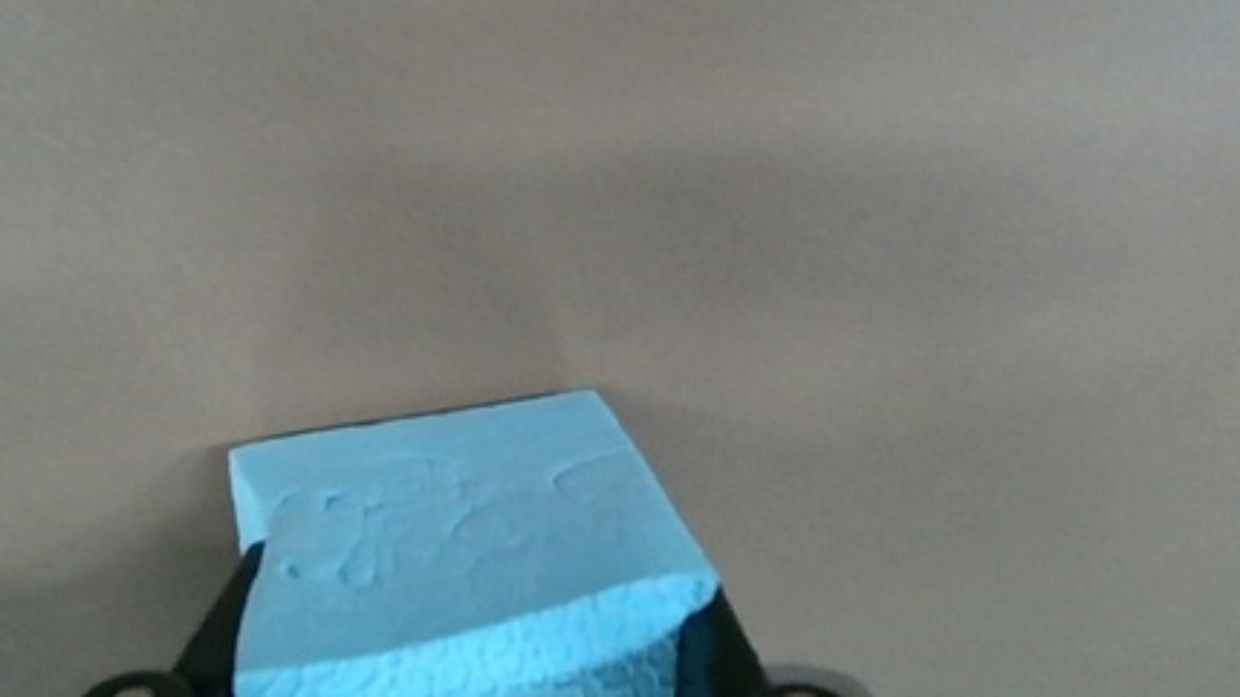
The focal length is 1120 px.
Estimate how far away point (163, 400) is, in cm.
17.1
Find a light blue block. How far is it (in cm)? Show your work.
Pixel: (478, 585)
Edges: (238, 653), (674, 646)
Apparent size = √((674 − 238)² + (653 − 646)²) = 436 px
Real size ≈ 4.9 cm
Distance = focal length × real size ÷ apparent size = 1120 × 4.9 ÷ 436 = 12.6 cm
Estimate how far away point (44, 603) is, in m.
0.170
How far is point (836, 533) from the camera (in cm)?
20.4
